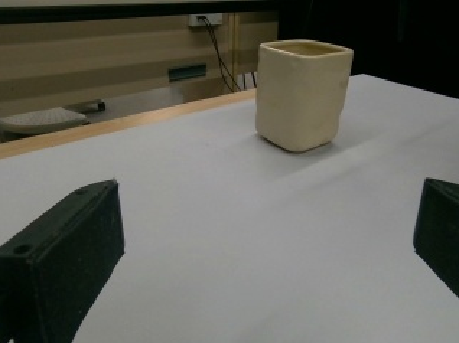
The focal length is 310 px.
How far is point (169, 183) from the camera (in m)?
0.304
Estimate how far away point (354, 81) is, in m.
0.619
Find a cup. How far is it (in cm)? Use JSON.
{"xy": [305, 65], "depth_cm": 29.9}
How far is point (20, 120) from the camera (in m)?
1.642
